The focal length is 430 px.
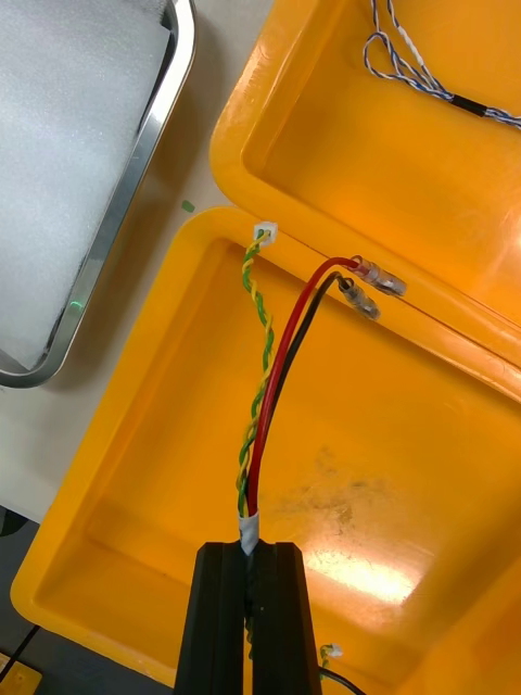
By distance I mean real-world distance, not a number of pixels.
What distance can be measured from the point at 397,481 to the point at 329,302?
14.1 centimetres

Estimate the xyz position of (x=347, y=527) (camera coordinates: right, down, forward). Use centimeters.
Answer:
(7.3, 13.6, 32.2)

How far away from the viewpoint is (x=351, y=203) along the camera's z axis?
0.255 m

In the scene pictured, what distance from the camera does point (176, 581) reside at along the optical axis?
0.348 metres

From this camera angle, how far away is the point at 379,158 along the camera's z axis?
246mm

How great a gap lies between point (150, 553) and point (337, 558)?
148 mm

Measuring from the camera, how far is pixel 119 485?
1.067ft

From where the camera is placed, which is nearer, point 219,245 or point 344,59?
point 219,245

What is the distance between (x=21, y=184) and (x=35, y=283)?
61mm

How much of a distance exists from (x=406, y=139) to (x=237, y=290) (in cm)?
13.2

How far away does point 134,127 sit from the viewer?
0.796 feet

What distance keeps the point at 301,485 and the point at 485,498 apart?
134mm

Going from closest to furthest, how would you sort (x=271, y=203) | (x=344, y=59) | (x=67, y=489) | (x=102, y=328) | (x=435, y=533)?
1. (x=271, y=203)
2. (x=344, y=59)
3. (x=67, y=489)
4. (x=102, y=328)
5. (x=435, y=533)

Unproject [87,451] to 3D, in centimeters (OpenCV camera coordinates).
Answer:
(-9.4, 6.0, 24.5)

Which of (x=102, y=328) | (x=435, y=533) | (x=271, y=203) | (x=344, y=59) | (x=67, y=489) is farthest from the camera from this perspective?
(x=435, y=533)

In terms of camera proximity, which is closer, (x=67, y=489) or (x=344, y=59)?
(x=344, y=59)

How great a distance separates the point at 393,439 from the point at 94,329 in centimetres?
22.0

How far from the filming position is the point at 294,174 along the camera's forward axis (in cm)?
25.2

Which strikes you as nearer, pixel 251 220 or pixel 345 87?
pixel 251 220

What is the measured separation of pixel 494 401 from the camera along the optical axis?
0.284 m

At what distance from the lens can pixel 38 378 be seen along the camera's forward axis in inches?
10.71

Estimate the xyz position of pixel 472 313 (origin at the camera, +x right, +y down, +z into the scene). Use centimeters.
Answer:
(10.8, -1.6, 20.7)

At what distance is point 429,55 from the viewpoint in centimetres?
22.9
